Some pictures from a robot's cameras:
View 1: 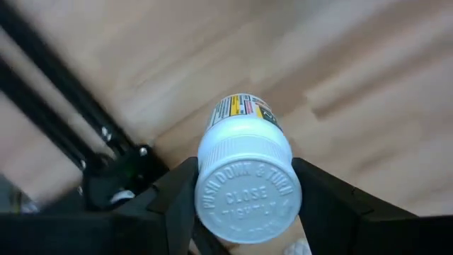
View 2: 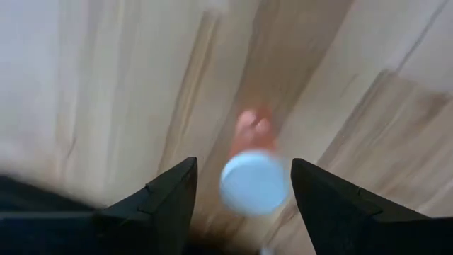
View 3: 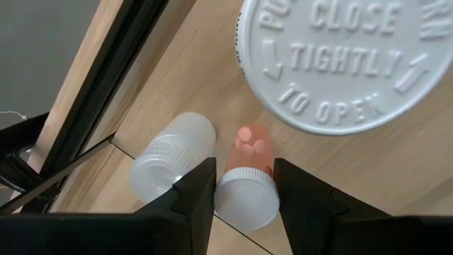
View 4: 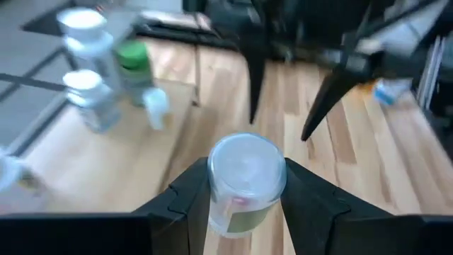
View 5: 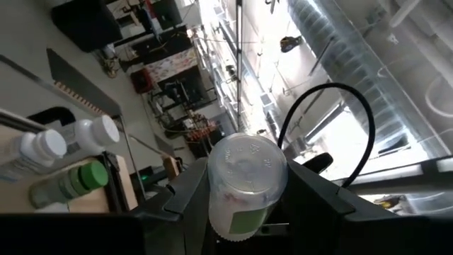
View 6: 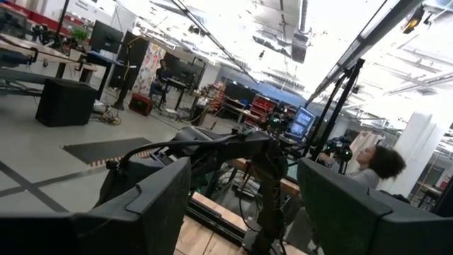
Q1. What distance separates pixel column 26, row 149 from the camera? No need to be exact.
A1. about 221 centimeters

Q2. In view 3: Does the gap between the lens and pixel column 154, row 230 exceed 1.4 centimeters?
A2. yes

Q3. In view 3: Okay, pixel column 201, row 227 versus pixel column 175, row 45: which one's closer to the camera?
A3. pixel column 201, row 227

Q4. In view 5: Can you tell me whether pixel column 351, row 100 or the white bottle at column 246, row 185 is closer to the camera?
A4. the white bottle at column 246, row 185

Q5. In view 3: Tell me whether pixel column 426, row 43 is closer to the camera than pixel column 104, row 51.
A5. yes

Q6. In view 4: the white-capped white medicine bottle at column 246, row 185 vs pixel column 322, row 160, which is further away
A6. pixel column 322, row 160

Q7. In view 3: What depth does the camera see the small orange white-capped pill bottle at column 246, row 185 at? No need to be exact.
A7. about 8 centimeters

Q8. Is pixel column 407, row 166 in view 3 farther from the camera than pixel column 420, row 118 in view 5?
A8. no

